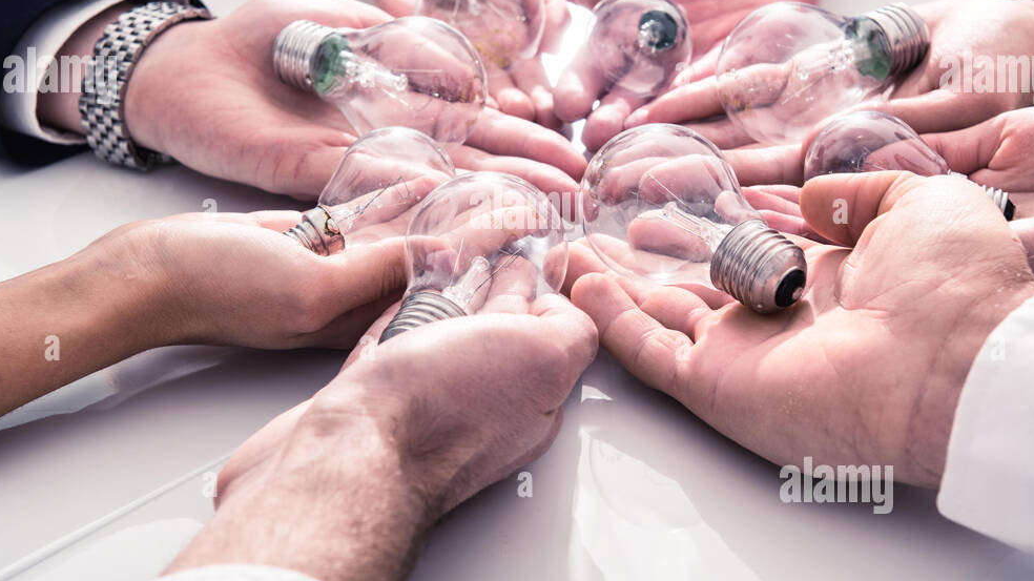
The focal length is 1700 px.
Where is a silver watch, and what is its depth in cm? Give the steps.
Position in the image: (117, 77)
Edge pixels: (99, 158), (148, 3)
Size in the image = √((148 - 99)² + (158 - 3)²) = 163 px
Physical size ≈ 6.7 cm
Distance = focal length × physical size / size in the image = 1700 × 6.7 / 163 = 69.9 cm
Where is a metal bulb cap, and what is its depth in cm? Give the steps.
Position in the image: (421, 312)
Edge pixels: (379, 336), (453, 301)
Size in the image = √((453 - 379)² + (336 - 301)²) = 82 px
Physical size ≈ 2.6 cm
Distance = focal length × physical size / size in the image = 1700 × 2.6 / 82 = 53.9 cm
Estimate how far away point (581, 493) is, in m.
0.55
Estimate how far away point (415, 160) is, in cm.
60.4
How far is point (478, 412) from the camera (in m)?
0.51
